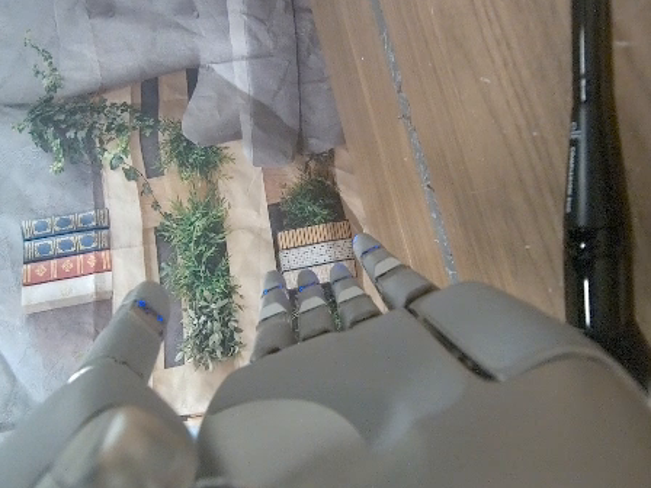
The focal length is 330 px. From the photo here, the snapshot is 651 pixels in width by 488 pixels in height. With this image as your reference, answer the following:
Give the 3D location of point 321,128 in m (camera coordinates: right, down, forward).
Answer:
(-0.008, -0.180, 0.559)

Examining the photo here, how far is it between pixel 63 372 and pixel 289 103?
1.741 feet

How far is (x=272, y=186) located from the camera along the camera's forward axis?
521 millimetres

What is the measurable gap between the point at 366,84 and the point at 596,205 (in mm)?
296

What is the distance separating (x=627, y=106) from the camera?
111mm

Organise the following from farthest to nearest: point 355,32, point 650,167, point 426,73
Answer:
point 355,32 > point 426,73 > point 650,167

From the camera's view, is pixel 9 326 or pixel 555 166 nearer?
pixel 555 166

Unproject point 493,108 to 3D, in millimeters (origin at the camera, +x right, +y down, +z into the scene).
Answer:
(86, -64, 175)

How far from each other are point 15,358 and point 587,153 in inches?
26.81

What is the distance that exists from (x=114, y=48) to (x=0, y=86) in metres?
0.211

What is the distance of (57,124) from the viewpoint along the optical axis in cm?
50.8

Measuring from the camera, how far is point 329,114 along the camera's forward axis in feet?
1.842

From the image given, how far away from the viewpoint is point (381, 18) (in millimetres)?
287

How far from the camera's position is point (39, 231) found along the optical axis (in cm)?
49.2

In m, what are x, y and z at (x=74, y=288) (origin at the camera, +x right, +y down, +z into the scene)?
(-0.389, 0.063, 0.480)

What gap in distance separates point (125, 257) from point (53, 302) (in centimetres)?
12.4

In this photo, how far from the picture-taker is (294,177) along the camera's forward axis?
20.66 inches

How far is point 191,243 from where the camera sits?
1.660 ft

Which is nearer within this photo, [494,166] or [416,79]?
[494,166]

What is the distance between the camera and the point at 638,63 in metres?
0.106

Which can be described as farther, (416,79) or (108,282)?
(108,282)

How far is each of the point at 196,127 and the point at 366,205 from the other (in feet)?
0.989

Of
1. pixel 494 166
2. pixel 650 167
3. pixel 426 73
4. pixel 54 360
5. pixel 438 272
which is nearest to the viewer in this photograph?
pixel 650 167
